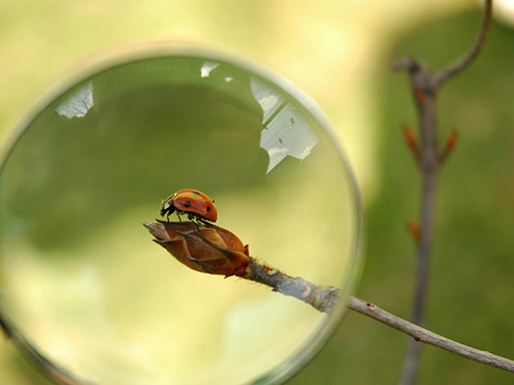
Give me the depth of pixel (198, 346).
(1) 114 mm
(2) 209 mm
1
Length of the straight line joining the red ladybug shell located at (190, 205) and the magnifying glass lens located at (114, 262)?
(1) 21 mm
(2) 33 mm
1
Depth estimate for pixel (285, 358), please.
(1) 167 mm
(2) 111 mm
2
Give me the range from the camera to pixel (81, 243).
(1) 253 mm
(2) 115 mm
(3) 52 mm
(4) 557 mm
2
